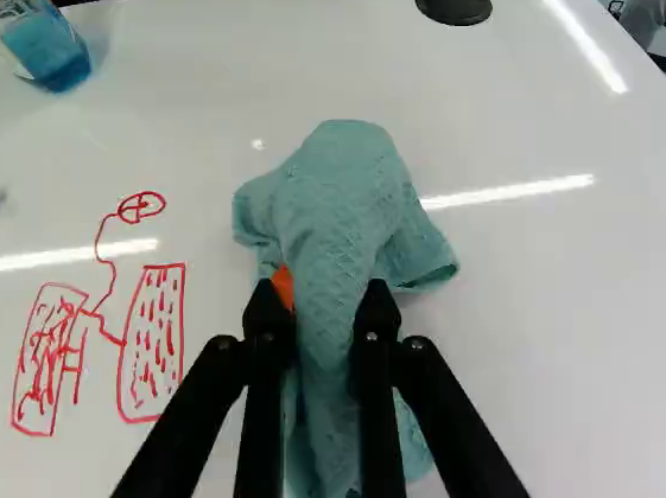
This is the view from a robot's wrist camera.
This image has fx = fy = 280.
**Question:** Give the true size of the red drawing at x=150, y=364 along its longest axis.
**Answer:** 4.0 inches

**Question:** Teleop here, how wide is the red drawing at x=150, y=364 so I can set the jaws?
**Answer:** 1.5 inches

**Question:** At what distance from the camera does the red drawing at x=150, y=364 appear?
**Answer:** 7.3 inches

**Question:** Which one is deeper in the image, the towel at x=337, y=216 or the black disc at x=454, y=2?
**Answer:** the black disc

